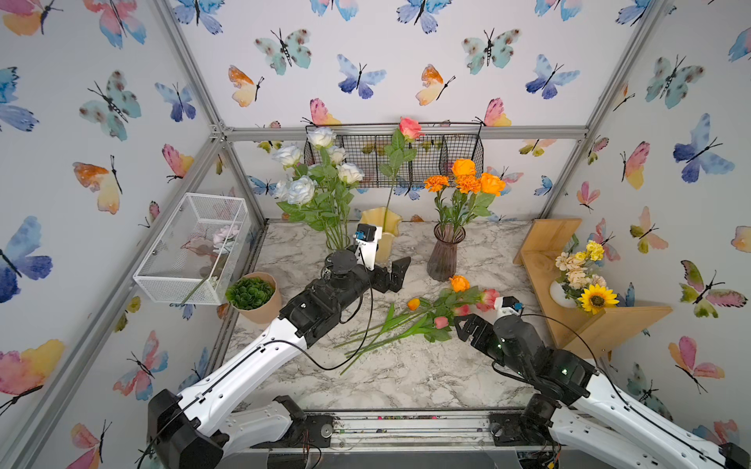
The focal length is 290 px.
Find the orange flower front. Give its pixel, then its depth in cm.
(465, 183), 81.9 cm
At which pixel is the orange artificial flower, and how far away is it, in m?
(491, 185), 0.814 m
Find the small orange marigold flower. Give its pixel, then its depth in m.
(434, 183), 0.849 m
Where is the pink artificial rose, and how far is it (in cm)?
(399, 149), 85.2 cm
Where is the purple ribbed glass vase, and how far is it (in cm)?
(442, 262), 99.7 cm
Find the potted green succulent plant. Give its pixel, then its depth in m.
(256, 296), 0.877 m
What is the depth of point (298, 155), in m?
0.784
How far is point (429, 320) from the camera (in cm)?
92.3
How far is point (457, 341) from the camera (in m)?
0.907
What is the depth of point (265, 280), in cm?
94.5
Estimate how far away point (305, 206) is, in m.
0.785
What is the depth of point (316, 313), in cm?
51.0
